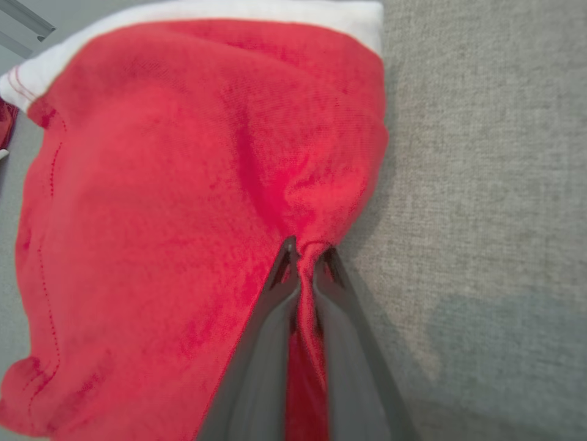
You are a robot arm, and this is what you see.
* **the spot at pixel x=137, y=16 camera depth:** 10.5 centimeters.
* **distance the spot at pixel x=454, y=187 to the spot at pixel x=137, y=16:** 12.4 centimeters.
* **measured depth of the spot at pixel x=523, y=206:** 8.6 centimeters.
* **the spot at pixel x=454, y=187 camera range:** 9.5 centimeters.
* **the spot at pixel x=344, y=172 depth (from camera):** 9.0 centimeters.
